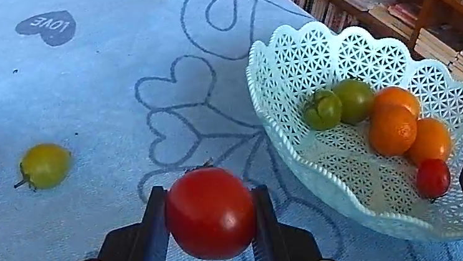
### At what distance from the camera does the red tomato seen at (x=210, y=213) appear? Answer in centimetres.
10.5

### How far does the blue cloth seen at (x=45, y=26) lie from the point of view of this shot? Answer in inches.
14.5

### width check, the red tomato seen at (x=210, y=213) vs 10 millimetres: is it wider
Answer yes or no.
yes

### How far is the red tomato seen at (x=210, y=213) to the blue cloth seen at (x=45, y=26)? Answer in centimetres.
33.0

